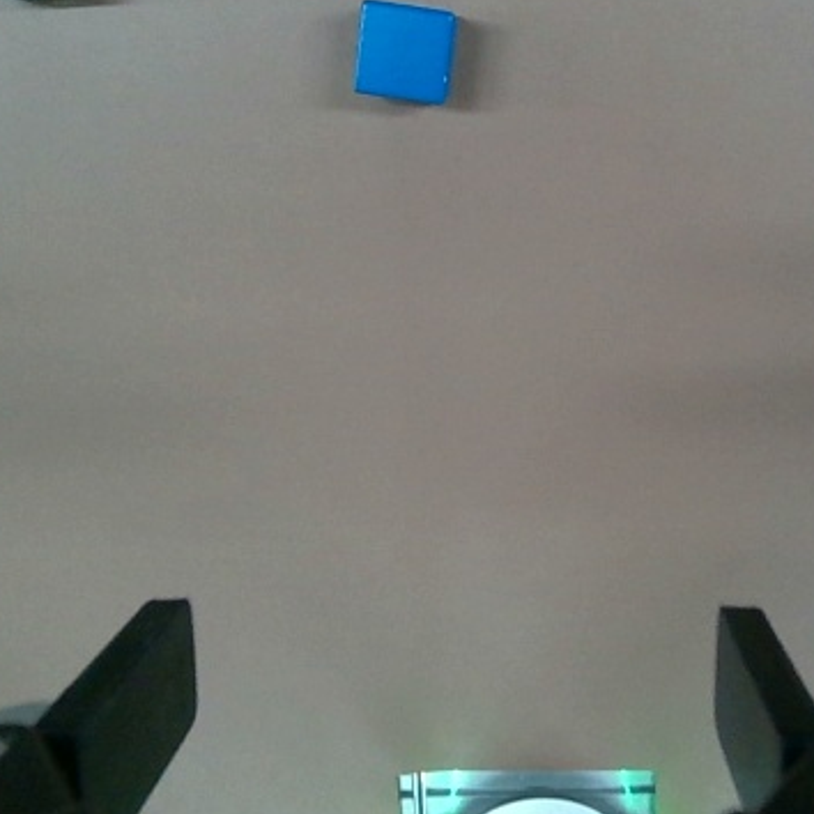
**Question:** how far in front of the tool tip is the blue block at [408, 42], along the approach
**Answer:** 33cm

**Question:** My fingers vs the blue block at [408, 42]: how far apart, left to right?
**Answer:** Left by 5cm

